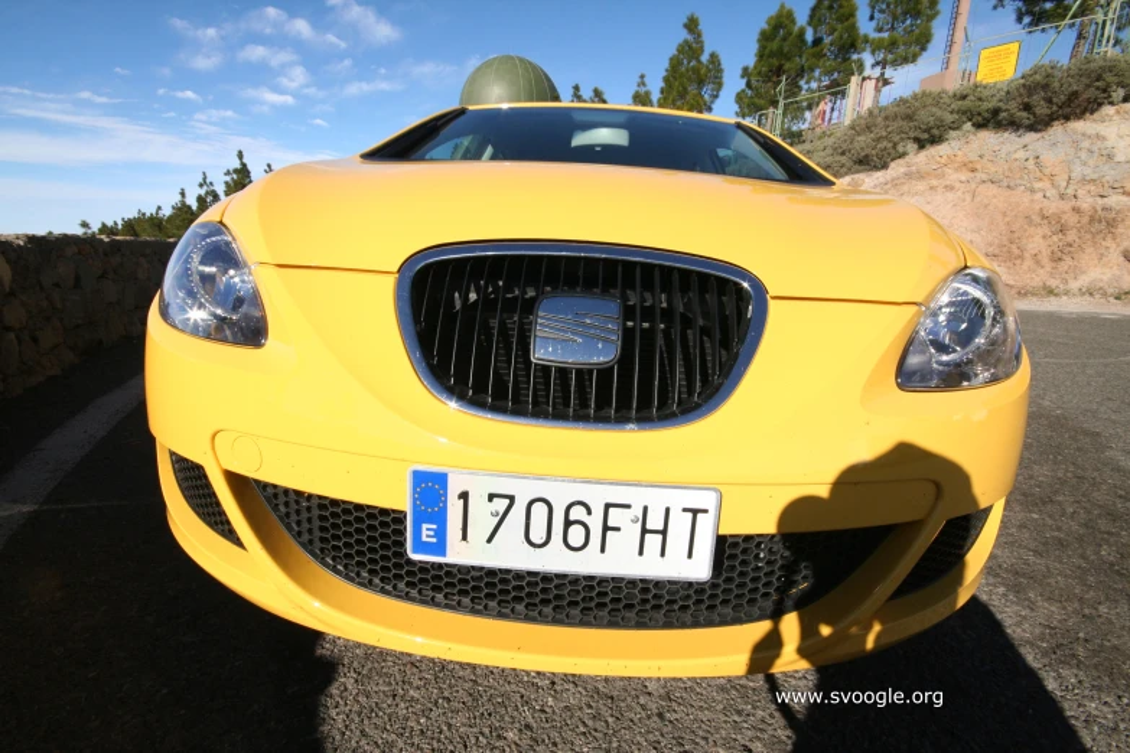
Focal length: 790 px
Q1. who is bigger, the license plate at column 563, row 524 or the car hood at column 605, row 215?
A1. the car hood

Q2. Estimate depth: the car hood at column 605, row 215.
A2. 143 cm

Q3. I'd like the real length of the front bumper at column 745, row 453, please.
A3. 139 cm

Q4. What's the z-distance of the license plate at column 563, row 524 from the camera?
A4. 126 cm

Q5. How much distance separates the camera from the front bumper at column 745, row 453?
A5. 124 cm

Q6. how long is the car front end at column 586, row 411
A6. 150 cm

